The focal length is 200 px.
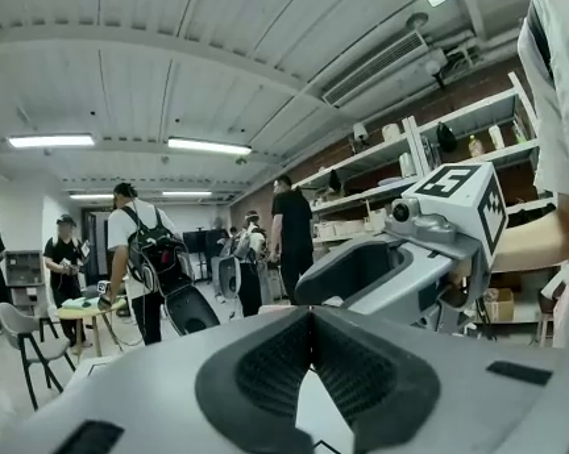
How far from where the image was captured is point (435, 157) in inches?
68.77

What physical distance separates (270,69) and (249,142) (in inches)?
69.17

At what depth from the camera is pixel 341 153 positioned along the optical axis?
312.6cm

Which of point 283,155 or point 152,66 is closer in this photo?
point 152,66

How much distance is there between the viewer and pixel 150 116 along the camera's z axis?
91.65 inches

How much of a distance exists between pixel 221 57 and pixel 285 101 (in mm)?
1172

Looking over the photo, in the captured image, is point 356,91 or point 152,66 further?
point 356,91

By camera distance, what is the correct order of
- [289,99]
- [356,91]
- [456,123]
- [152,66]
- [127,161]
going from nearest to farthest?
[456,123] < [152,66] < [356,91] < [289,99] < [127,161]

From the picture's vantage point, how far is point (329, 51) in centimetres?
163.8

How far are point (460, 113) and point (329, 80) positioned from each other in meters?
1.630

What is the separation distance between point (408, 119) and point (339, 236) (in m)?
1.553

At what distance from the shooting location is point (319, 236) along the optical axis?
267.8 cm

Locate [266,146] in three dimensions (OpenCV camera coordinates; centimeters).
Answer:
(-38.4, -162.3, 385.9)

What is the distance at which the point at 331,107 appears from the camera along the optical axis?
236.8 cm

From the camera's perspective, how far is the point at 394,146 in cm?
179.2

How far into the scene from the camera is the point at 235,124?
2937 mm

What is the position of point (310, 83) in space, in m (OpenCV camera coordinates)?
(0.254, -1.608, 1.896)

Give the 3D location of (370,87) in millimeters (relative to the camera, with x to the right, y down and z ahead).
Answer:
(994, -1662, 1897)

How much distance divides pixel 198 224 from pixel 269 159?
2.825 metres

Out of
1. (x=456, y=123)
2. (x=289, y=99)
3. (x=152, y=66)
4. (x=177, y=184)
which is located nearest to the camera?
(x=456, y=123)

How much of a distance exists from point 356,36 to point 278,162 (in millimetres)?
3109

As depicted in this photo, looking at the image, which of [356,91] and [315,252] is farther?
[315,252]

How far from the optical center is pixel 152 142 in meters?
2.957
